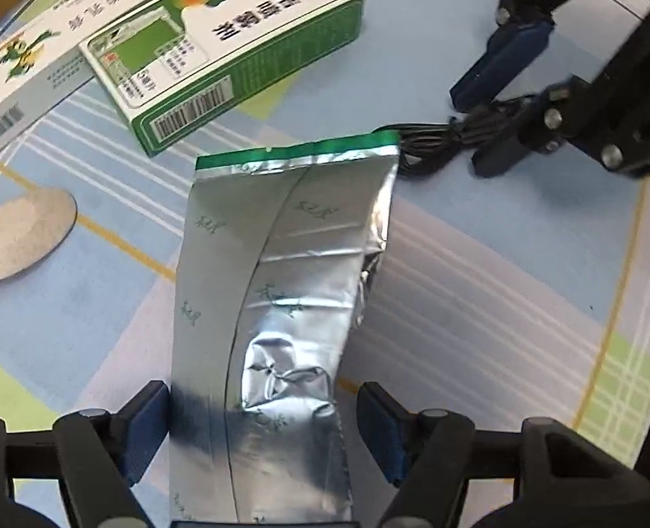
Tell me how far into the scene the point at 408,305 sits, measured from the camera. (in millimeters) 172 millimeters
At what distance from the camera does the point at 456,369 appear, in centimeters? 16.6 centimeters
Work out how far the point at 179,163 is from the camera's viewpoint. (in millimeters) 182 millimeters
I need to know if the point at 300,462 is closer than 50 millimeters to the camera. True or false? false
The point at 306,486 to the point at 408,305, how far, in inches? 3.4 inches
